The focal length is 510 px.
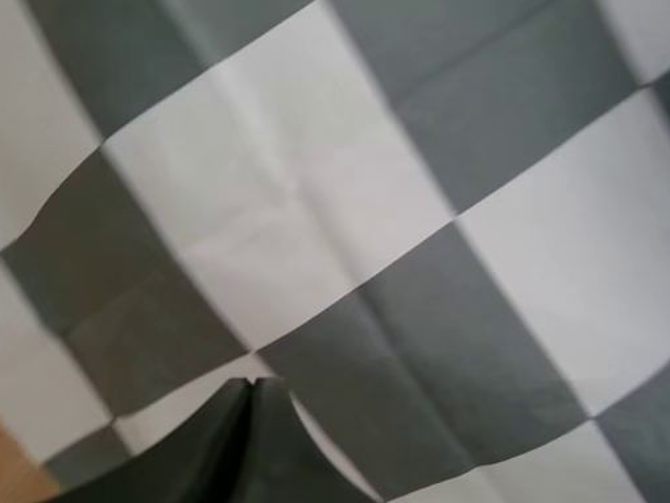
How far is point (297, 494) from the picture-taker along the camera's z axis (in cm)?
6.3

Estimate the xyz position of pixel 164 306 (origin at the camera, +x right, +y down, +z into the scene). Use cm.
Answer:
(-11.2, 3.6, 33.1)

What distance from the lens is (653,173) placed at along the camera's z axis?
342 millimetres

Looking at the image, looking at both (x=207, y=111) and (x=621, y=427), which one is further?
(x=621, y=427)

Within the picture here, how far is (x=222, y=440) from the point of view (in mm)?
82

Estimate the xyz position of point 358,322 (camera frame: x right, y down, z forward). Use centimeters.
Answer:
(1.4, 4.5, 32.2)

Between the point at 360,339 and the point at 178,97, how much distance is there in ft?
0.601

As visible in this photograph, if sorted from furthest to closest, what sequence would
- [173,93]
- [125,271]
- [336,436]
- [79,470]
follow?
[79,470], [336,436], [125,271], [173,93]

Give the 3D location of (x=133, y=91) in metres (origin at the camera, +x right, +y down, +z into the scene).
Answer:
(-0.117, -0.093, 0.292)

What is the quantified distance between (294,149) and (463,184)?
0.107 meters

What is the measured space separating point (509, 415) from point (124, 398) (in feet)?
0.899

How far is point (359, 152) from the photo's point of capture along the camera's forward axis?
1.026 feet

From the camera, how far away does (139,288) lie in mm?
331

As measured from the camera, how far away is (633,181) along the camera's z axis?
0.340 m

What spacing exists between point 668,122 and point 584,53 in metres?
0.074

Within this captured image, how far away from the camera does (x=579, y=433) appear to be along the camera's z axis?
343 millimetres

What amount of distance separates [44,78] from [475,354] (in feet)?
1.049

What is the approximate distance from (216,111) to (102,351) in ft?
0.645

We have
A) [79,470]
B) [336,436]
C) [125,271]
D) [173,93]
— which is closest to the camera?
[173,93]

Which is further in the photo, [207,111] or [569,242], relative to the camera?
[569,242]

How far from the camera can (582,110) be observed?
0.331 m

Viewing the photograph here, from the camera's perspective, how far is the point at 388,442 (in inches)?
13.85
